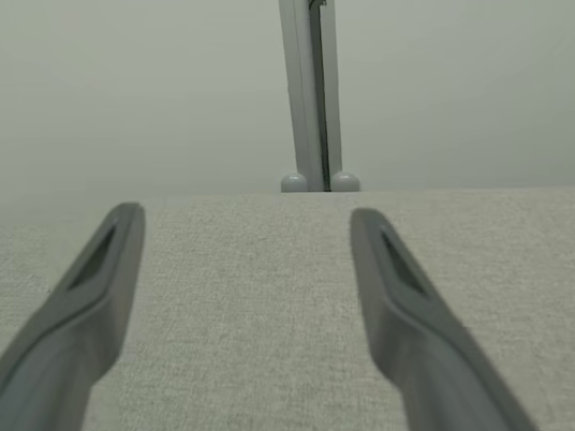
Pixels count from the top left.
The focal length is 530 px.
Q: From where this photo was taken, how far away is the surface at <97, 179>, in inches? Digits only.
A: 31.4
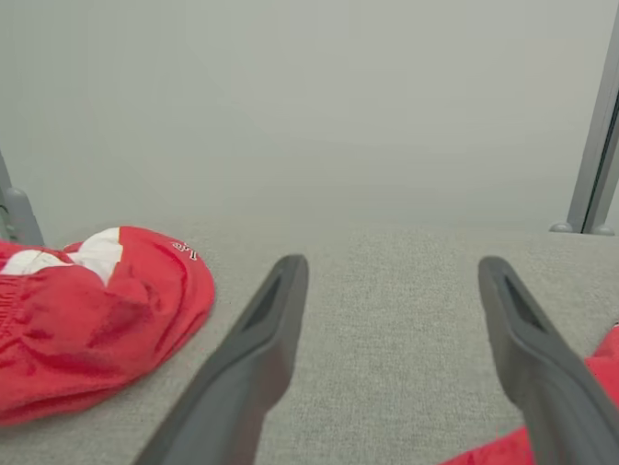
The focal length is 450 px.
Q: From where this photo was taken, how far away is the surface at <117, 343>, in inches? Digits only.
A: 9.9
